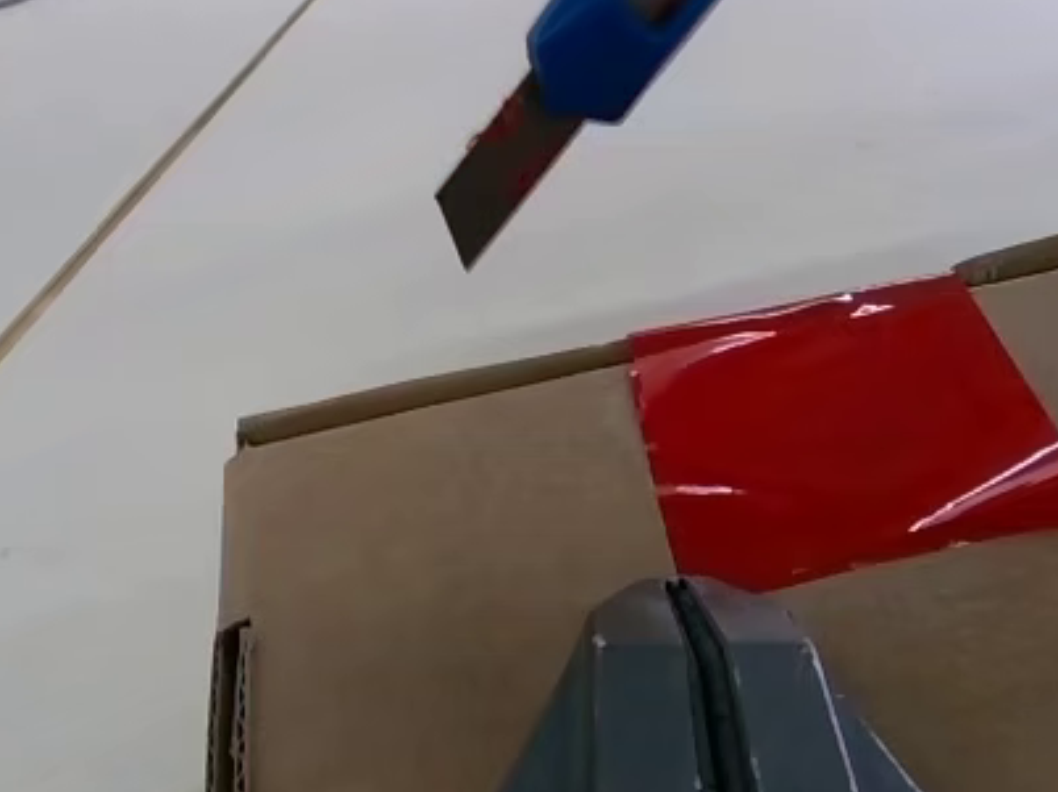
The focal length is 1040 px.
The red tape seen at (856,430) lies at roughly 11.9 cm from the camera.
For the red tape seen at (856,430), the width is 4.5 cm.
